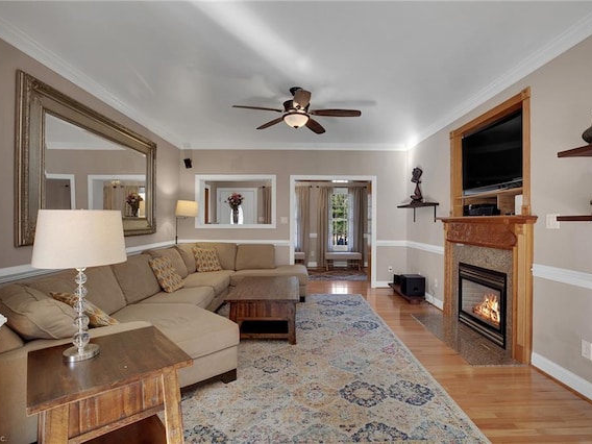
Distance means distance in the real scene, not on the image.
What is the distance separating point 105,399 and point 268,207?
6635mm

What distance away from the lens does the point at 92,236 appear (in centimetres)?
132

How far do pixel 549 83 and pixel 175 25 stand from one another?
9.83 feet

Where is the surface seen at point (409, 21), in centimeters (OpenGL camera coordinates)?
(80, 142, -206)

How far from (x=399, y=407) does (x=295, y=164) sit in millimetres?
4284

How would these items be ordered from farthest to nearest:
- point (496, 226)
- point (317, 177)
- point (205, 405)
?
1. point (317, 177)
2. point (496, 226)
3. point (205, 405)

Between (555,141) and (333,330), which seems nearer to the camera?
(555,141)

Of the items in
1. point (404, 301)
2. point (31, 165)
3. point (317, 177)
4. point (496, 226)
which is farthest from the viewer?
point (317, 177)

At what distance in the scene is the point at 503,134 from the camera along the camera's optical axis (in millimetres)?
2988

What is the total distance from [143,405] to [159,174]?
4050 mm

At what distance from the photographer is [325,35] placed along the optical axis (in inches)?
87.8

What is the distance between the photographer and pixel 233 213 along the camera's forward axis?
6.70 meters

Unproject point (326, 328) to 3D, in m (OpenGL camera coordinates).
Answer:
(0.37, -1.26, -3.45)

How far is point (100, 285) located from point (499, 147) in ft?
13.7

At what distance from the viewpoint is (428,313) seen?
13.1 feet

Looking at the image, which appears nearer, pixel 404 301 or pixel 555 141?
pixel 555 141

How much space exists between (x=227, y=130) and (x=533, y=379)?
4703 millimetres

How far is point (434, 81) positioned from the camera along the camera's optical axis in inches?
118

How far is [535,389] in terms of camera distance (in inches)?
86.4

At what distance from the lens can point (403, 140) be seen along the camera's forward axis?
5.17 meters

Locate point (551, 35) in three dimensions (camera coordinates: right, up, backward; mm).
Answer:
(1980, 1438, -2225)

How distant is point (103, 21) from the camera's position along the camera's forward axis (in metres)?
2.14

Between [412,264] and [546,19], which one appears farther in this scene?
[412,264]
